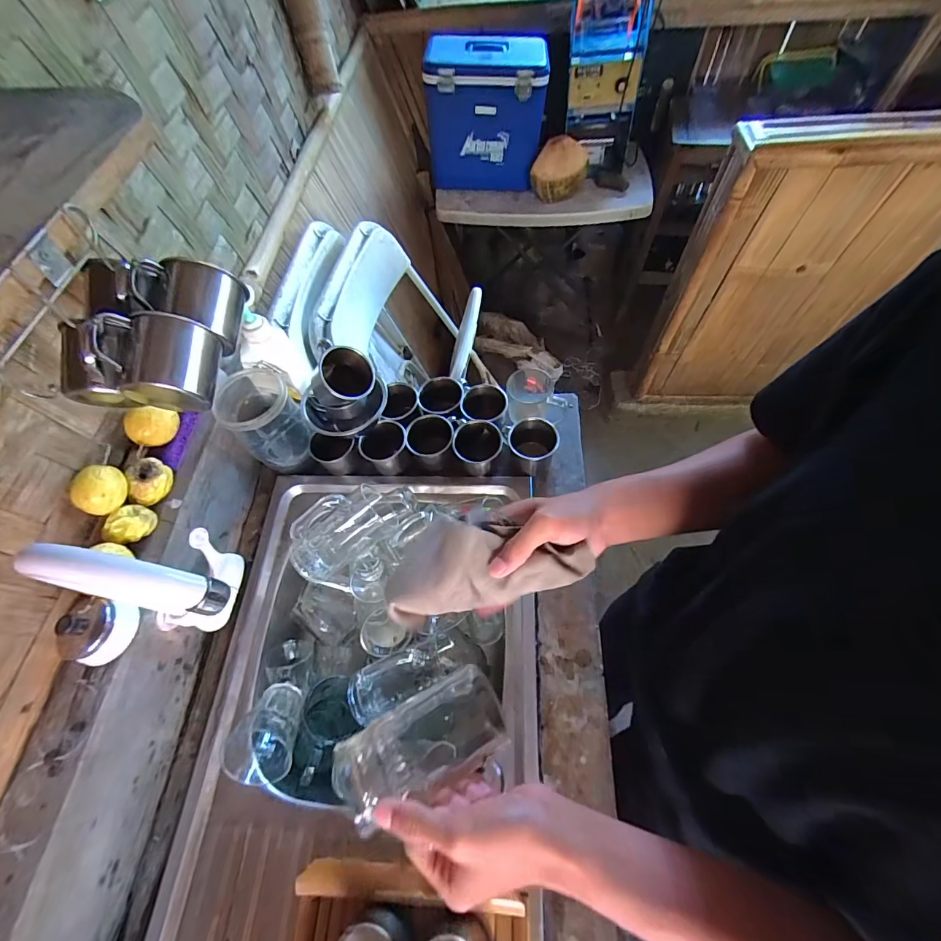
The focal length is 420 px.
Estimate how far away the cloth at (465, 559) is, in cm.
36.9
